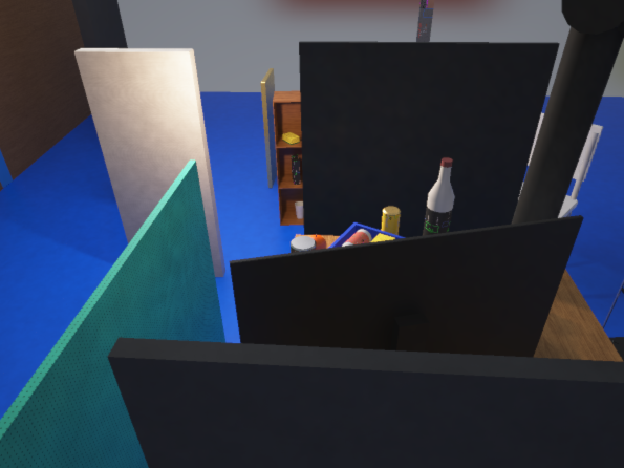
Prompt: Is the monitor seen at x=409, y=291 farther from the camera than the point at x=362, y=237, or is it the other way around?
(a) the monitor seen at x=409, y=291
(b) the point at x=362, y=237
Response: b

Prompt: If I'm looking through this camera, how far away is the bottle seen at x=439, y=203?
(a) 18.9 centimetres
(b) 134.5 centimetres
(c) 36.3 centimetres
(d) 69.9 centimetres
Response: b

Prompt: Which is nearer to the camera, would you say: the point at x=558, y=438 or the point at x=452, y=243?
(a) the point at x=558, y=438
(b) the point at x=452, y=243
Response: a

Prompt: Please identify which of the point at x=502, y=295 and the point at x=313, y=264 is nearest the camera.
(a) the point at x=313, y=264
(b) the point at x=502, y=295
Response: a

